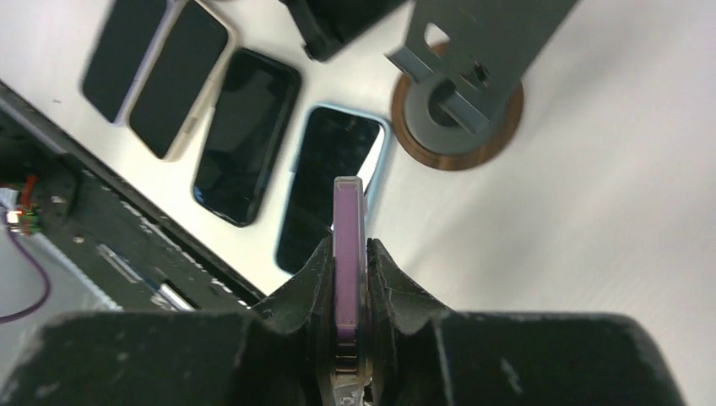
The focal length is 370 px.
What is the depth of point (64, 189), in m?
0.42
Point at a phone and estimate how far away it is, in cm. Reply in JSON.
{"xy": [262, 82], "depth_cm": 31.5}
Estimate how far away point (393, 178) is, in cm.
28.8
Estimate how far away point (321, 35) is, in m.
0.28
